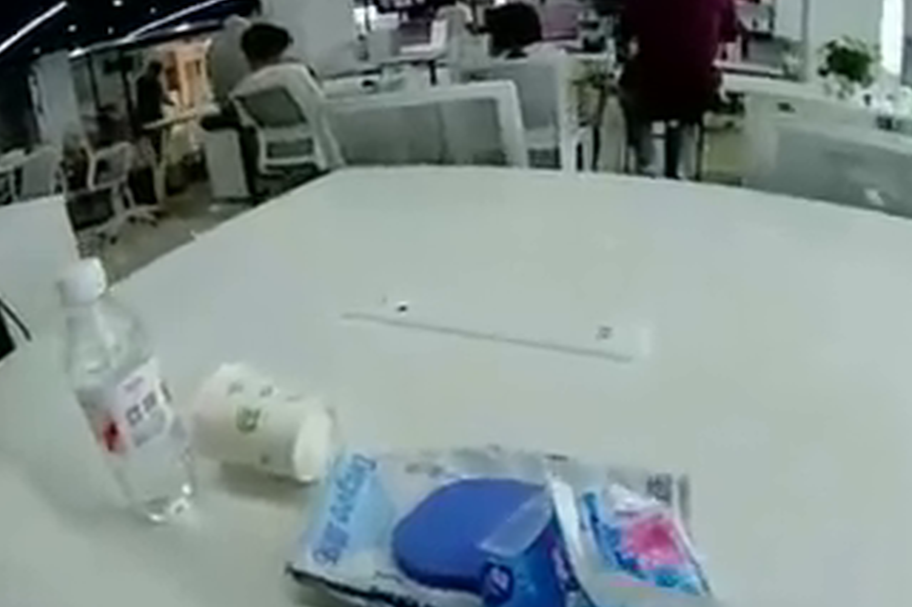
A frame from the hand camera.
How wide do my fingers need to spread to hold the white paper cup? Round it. The white paper cup: about 0.06 m.
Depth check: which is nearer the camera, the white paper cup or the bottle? Going with the bottle.
